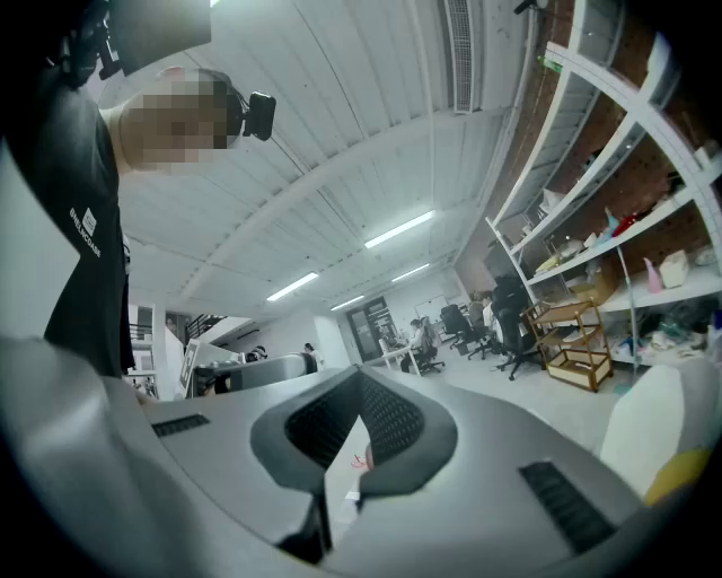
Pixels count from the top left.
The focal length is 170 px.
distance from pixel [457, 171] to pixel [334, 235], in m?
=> 2.221 metres
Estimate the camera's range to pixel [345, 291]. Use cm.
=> 537.8 centimetres
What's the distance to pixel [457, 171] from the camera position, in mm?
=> 2116 millimetres
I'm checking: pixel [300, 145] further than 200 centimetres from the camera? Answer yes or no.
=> no
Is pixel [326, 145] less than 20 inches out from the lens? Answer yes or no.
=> no
